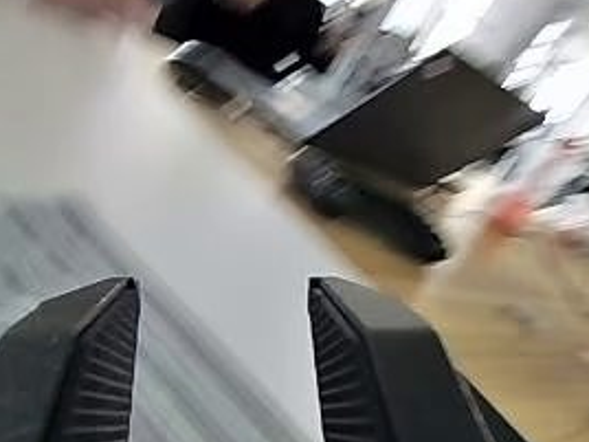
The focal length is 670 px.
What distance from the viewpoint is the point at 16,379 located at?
0.064 meters

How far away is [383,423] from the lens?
6.4 centimetres

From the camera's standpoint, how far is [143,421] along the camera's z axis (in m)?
0.284

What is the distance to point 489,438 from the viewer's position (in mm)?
63

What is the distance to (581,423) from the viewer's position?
1.973 feet
